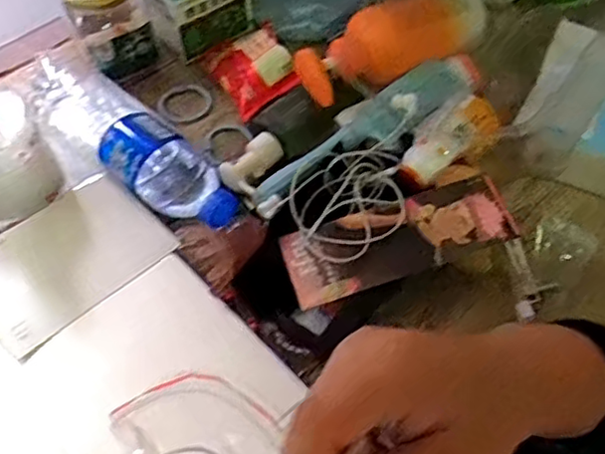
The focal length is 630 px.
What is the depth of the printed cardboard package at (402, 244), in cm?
49.1
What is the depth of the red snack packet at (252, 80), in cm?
60.5
